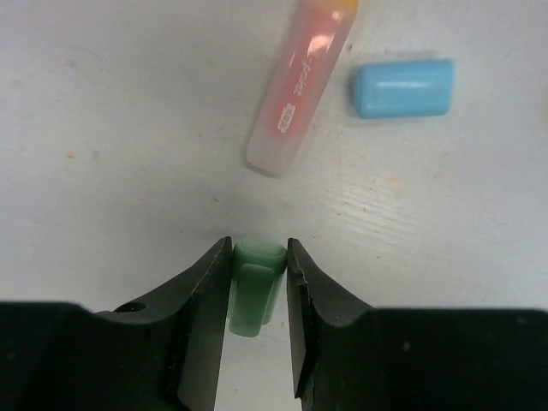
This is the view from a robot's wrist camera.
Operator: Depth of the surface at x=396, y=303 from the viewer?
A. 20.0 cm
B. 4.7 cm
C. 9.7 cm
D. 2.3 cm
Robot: A
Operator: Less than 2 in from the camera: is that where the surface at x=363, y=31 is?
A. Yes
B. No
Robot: B
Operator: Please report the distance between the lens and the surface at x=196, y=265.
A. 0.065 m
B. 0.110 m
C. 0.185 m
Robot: B
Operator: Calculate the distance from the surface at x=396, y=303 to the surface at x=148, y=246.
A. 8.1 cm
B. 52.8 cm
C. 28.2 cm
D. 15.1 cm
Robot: D
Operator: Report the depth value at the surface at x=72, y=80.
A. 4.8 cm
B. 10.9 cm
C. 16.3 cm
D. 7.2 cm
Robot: C
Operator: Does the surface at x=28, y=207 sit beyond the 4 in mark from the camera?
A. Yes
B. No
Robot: A
